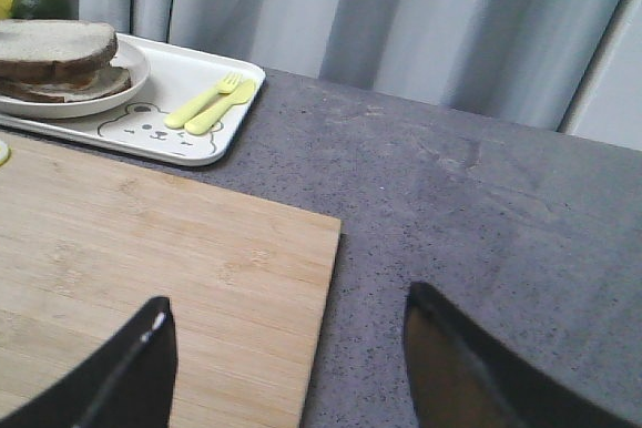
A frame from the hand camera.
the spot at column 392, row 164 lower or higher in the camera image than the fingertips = Higher.
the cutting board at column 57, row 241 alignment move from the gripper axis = Left by 157mm, down by 96mm.
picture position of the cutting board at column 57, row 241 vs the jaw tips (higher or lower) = Higher.
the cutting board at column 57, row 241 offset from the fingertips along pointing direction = 232mm.
